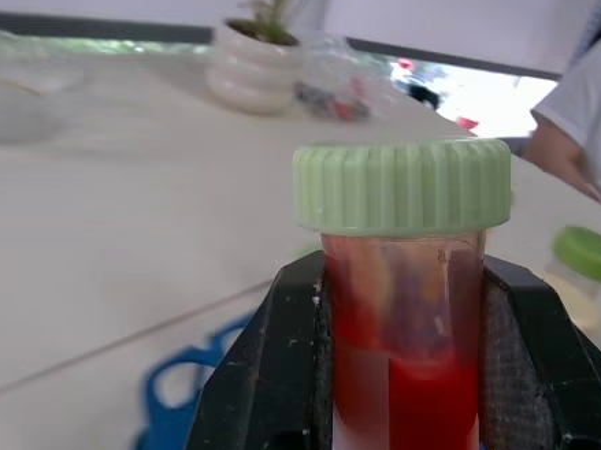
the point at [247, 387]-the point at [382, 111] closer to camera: The point at [247, 387].
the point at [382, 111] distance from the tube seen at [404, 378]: 0.698 metres.
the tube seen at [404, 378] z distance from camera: 0.080 metres.
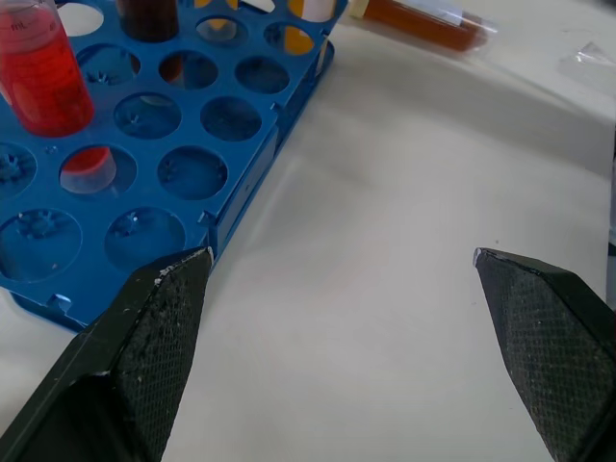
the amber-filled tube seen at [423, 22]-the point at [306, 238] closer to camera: The point at [306, 238].
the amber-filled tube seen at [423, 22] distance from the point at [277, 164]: 0.179 metres.
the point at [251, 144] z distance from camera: 0.170 metres.
